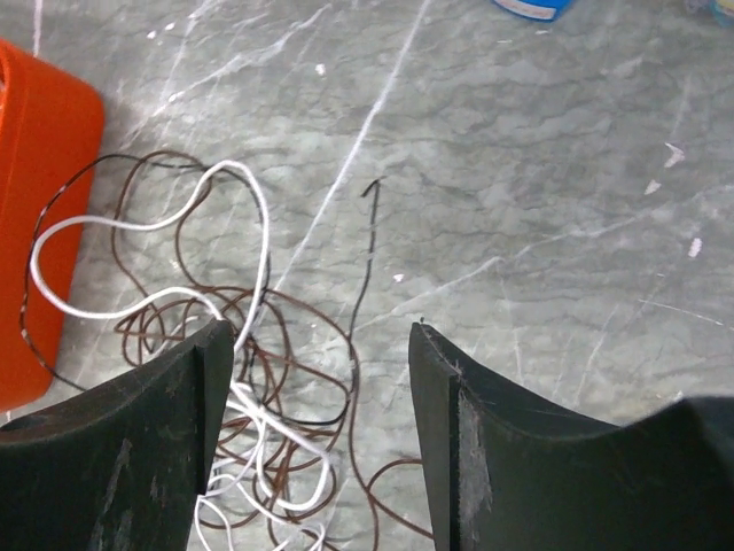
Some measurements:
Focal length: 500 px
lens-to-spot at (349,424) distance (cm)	24.5
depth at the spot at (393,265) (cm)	24.0
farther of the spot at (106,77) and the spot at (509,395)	spot at (106,77)
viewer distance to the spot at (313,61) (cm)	24.1
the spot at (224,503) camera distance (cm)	25.4
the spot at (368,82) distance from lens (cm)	23.8
